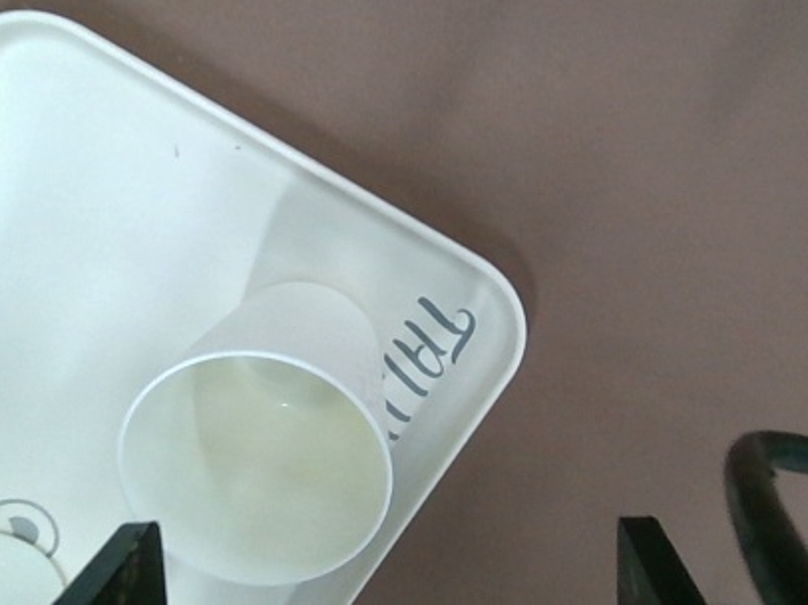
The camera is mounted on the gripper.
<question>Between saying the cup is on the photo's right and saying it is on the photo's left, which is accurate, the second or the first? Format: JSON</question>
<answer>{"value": "the second"}</answer>
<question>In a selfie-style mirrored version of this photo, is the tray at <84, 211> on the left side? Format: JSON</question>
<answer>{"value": "no"}</answer>
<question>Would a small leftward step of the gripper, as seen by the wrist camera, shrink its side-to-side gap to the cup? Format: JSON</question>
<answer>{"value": "yes"}</answer>
